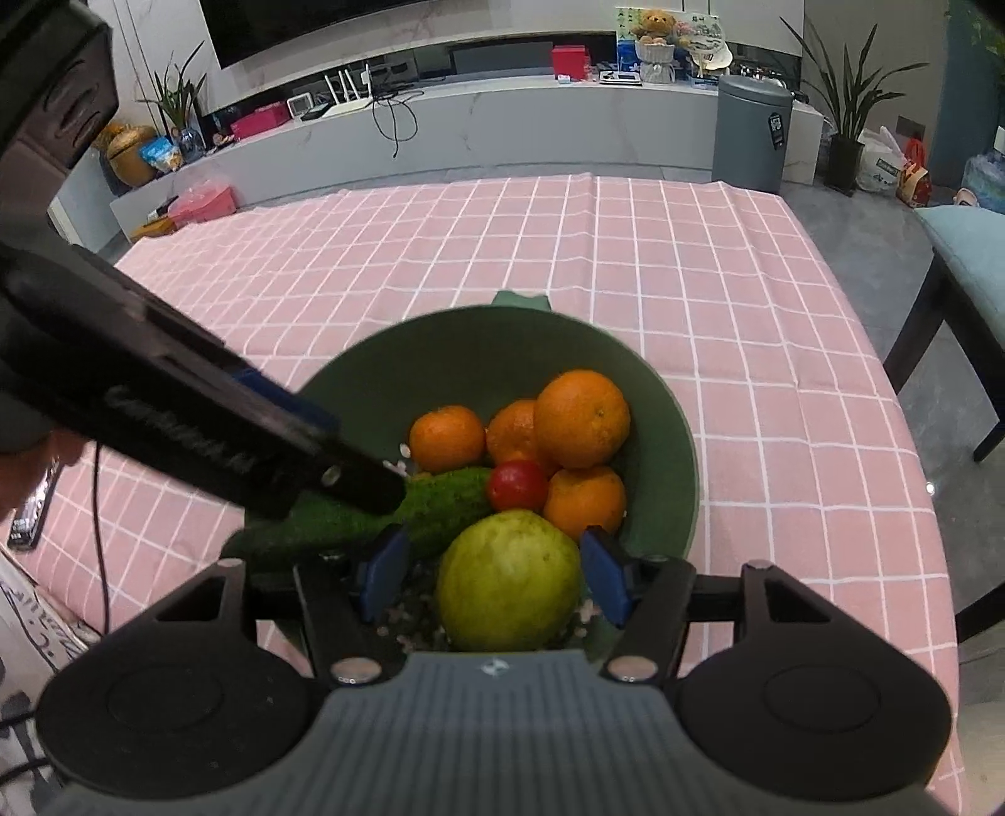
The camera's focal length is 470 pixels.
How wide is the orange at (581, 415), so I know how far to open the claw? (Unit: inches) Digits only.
1.8
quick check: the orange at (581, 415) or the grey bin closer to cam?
orange
